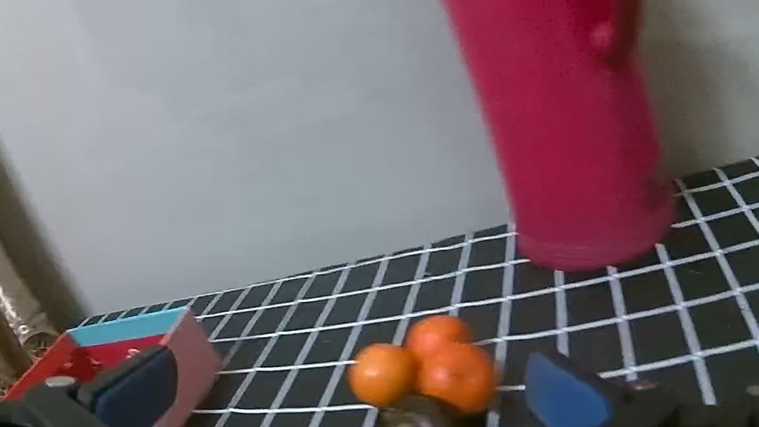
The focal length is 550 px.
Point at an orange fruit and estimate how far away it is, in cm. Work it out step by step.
Position in the image: (383, 371)
Opposite edges: (373, 405), (391, 344)
Size in the image = √((391 - 373)² + (405 - 344)²) = 64 px
True size ≈ 3.8 cm
Distance from the camera = focal length × true size / size in the image = 550 × 3.8 / 64 = 32.7 cm
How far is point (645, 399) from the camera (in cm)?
7.9
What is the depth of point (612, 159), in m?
0.324
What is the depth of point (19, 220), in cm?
71.6
